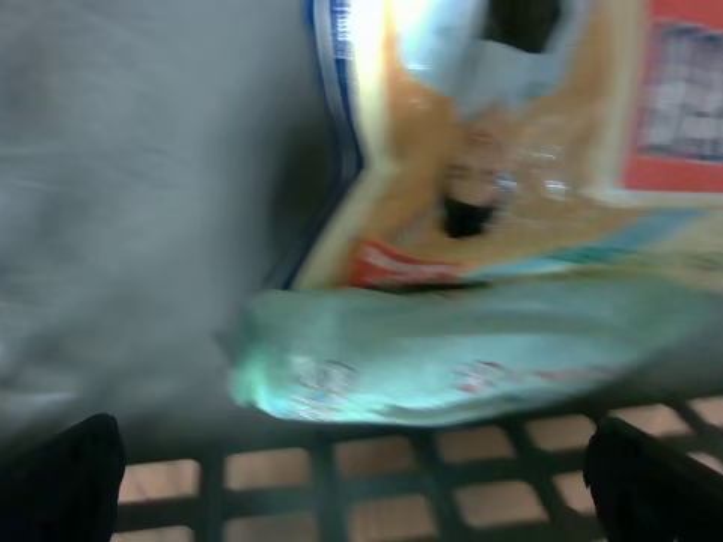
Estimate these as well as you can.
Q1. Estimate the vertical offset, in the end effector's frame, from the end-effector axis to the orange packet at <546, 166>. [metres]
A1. Up: 0.047 m.

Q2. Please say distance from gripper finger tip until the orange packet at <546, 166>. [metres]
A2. Roughly 0.070 m.

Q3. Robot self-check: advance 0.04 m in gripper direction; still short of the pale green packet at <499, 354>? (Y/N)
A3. N.

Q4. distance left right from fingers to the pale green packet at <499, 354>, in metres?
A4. Right: 0.037 m.

